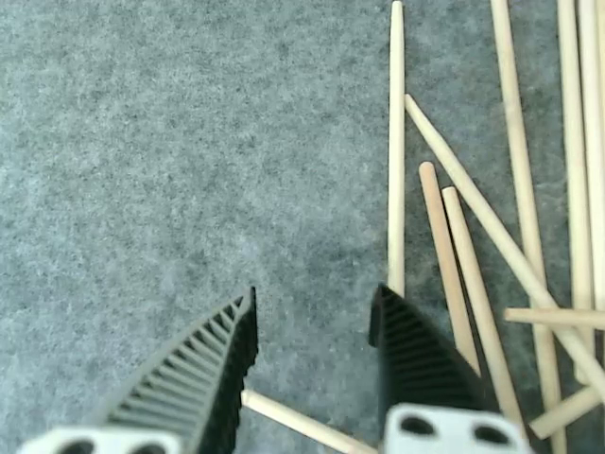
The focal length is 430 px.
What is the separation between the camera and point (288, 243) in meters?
0.16

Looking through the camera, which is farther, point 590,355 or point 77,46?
point 77,46

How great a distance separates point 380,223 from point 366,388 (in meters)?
0.06

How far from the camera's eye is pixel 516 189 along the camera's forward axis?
0.499 ft

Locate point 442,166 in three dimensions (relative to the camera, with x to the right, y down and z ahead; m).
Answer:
(0.054, -0.021, 0.156)

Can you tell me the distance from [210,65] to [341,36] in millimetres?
54

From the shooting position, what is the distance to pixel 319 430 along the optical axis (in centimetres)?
15.0

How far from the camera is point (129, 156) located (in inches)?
6.90

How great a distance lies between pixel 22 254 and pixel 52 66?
0.265 ft

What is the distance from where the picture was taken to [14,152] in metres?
0.18

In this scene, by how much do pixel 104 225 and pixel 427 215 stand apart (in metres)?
0.13

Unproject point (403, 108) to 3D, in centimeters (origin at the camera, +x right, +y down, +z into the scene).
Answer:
(4.1, -4.4, 16.0)

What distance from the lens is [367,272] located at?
159 millimetres

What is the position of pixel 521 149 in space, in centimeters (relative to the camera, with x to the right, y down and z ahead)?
(8.0, -2.7, 15.2)

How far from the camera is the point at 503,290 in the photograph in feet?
0.49

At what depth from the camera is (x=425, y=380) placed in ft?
0.28

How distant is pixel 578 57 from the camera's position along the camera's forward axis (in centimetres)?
15.3

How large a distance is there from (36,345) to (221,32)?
146 millimetres

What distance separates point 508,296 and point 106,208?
0.509 feet
